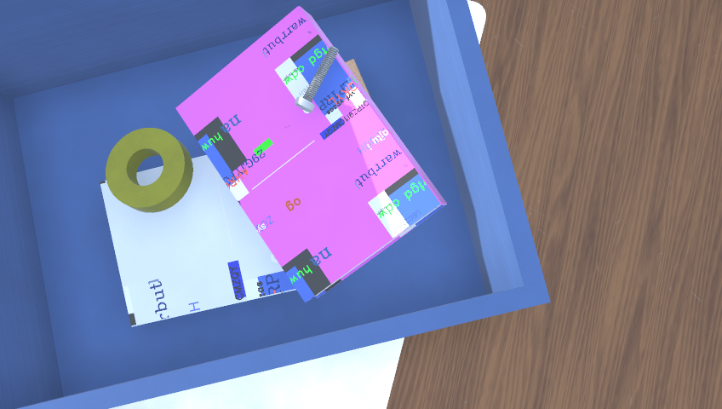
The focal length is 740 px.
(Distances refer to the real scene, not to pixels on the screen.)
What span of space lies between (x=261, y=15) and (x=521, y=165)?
0.853 feet

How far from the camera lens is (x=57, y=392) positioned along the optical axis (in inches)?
24.89

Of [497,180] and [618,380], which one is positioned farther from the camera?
[618,380]

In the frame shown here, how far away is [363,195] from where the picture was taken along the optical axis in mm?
565

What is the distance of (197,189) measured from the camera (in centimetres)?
62.1

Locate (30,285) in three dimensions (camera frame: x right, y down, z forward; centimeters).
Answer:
(-28.3, 6.9, 63.1)

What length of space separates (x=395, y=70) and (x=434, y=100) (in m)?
0.045

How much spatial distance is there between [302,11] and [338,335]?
0.281m

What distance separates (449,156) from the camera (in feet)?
2.117

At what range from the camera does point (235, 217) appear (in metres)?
0.617

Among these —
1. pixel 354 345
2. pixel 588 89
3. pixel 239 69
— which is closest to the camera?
pixel 354 345

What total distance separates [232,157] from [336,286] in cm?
14.3

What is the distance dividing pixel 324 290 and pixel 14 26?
12.27 inches

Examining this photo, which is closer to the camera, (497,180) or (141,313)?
(497,180)

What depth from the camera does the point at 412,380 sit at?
0.625 metres

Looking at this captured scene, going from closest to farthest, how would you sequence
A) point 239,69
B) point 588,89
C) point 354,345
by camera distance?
point 354,345
point 239,69
point 588,89

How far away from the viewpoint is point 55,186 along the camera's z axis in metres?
0.669

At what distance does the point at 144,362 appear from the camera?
640 mm

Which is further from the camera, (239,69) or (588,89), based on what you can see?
(588,89)

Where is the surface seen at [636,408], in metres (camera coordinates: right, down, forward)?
(0.227, 0.168, 0.609)

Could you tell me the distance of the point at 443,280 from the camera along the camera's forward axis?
0.632m

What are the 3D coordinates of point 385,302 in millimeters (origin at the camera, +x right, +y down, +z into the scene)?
(21, 84, 633)

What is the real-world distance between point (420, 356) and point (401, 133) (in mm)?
194
